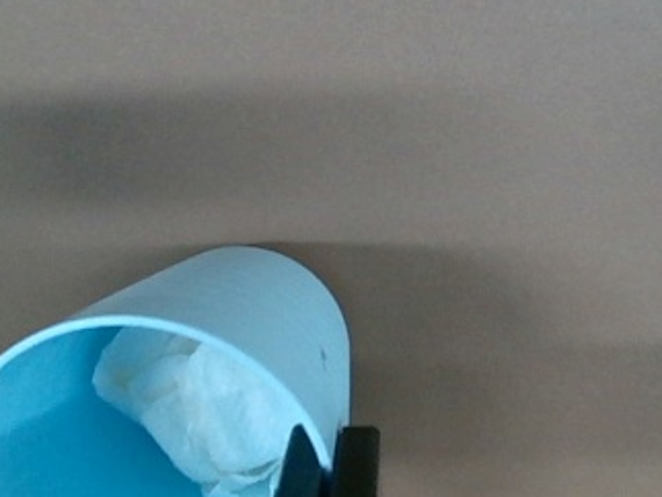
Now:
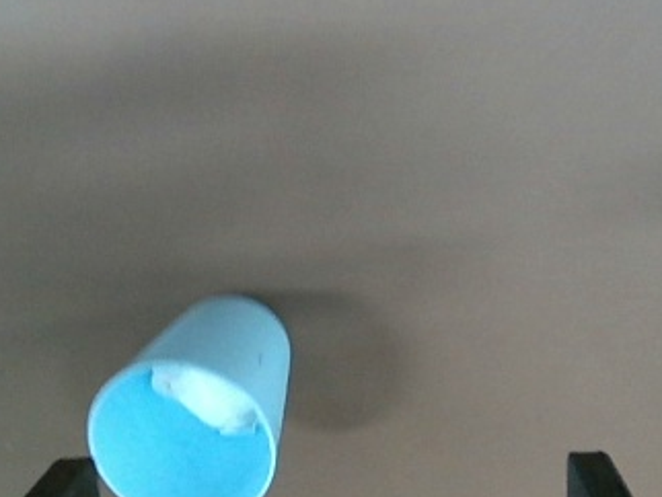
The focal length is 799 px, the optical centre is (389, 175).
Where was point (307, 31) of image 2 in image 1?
out of view
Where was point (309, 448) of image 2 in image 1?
out of view
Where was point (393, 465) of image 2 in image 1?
out of view
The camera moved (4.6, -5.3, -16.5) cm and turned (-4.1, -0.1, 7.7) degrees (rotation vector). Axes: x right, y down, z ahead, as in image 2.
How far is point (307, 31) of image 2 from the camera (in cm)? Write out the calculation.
Match in image 1: out of view, so can't triangulate
Estimated depth ≈ 34.0 cm
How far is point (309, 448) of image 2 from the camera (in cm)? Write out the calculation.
Match in image 1: out of view, so can't triangulate
Estimated depth ≈ 40.4 cm
